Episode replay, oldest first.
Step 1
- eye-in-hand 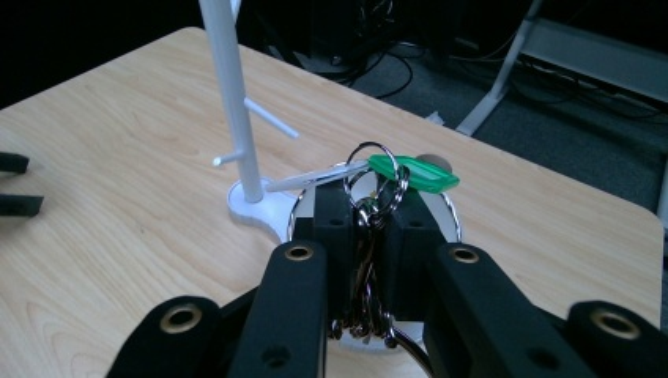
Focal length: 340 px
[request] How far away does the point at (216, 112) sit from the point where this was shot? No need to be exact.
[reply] Looks like 492 mm.
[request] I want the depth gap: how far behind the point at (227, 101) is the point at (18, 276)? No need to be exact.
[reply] 50 mm farther.
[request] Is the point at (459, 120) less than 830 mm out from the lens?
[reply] no
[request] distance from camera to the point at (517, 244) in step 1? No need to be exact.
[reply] It's roughly 357 mm from the lens.
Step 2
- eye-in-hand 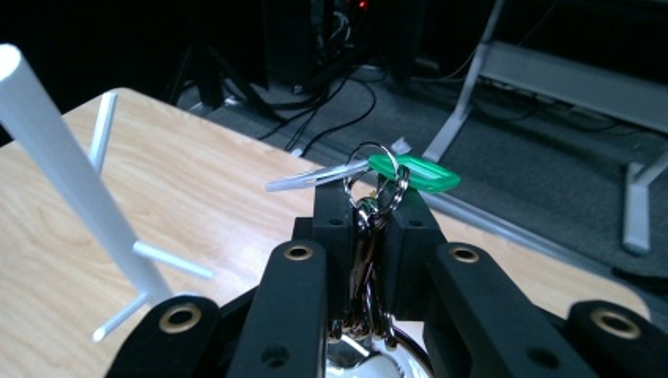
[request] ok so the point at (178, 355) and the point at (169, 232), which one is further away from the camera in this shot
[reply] My answer is the point at (169, 232).
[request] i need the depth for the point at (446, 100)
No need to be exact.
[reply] Its depth is about 1703 mm.
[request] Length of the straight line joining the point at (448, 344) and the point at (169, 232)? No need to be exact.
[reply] Looks like 387 mm.
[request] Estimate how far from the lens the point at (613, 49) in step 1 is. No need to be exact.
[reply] I'd estimate 1231 mm.
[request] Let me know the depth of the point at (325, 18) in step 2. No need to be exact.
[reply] Depth: 1606 mm.
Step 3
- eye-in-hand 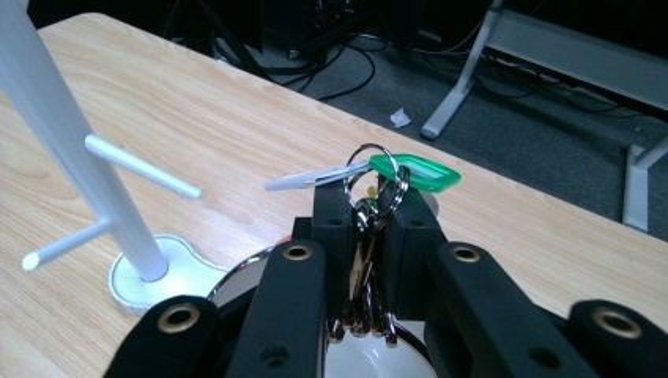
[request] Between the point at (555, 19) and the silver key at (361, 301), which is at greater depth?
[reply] The point at (555, 19) is further.
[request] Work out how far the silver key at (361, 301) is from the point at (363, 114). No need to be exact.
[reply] Around 1357 mm, point to point.
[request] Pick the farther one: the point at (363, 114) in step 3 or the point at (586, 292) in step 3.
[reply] I'd go with the point at (363, 114) in step 3.
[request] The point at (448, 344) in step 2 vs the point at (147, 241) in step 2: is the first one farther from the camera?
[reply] no
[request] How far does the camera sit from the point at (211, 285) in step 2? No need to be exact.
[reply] It's 348 mm away.
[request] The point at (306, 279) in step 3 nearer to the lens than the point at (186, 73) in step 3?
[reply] yes
